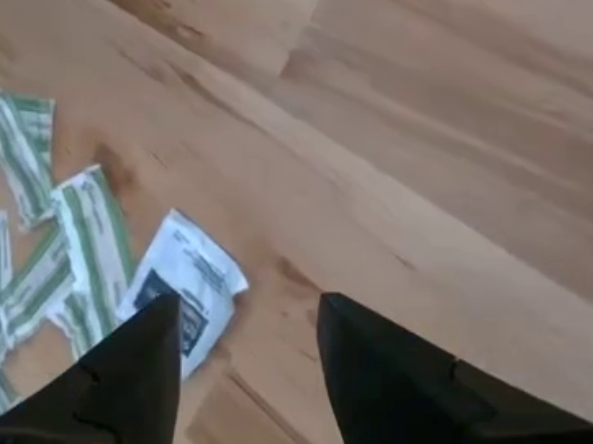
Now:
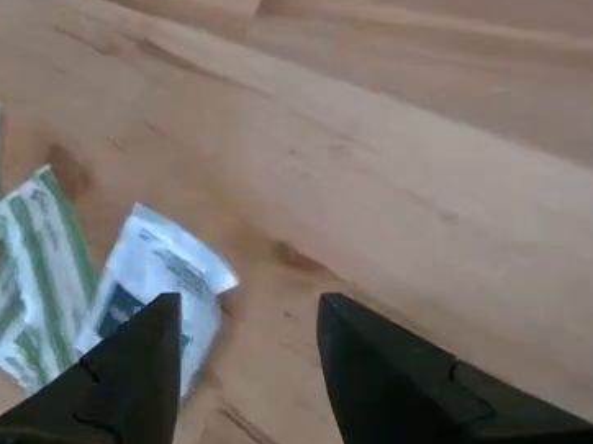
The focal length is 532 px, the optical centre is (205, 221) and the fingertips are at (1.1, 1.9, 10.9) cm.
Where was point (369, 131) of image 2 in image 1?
[356, 188]
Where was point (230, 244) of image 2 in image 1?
[244, 255]
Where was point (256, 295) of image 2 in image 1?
[261, 296]
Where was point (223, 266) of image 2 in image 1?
[238, 271]
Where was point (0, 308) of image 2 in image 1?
[50, 272]
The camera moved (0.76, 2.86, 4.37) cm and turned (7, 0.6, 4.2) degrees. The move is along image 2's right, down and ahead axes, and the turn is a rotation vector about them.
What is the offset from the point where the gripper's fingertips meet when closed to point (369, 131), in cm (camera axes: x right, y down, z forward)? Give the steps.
Match in image 1: (356, 188)
Lens distortion: small
Corrected for the turn = (356, 188) rotated by (-7, -0.6, -4.2) degrees = (349, 242)
Shift in y = 242 - 131 = 111 px
Pixels from centre = 242 - 221 = 21 px
Depth = (focal length · move down - pixels from centre · move ahead) / shift = (532 · 2.86 - 21 · 4.37) / 111 = (1521.52 - 91.77) / 111 = 1429.75 / 111 = 12.9 cm
Right of the camera = (x - centre x) · depth / focal length = (369 - 205) · 12.9 / 532 = 4.0 cm
Down from the camera = (y - centre y) · depth / focal length = (131 - 221) · 12.9 / 532 = -2.2 cm
From the fingertips = (right, down, depth) - fingertips = (4.0, -2.2, 12.9) - (1.1, 1.9, 10.9) = (2.9, -4.1, 2.0) cm
Between the fingers? no
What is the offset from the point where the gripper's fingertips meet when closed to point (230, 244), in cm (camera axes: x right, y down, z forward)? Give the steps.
Match in image 1: (244, 255)
Lens distortion: small
Corrected for the turn = (244, 255) rotated by (-7, -0.6, -4.2) degrees = (244, 318)
Shift in y = 318 - 244 = 74 px
Pixels from centre = 318 - 221 = 97 px
Depth = (focal length · move down - pixels from centre · move ahead) / shift = (532 · 2.86 - 97 · 4.37) / 74 = (1521.52 - 423.89) / 74 = 1097.63 / 74 = 14.8 cm
Right of the camera = (x - centre x) · depth / focal length = (230 - 205) · 14.8 / 532 = 0.7 cm
Down from the camera = (y - centre y) · depth / focal length = (244 - 221) · 14.8 / 532 = 0.6 cm
From the fingertips = (right, down, depth) - fingertips = (0.7, 0.6, 14.8) - (1.1, 1.9, 10.9) = (-0.4, -1.3, 3.9) cm
Between the fingers? no
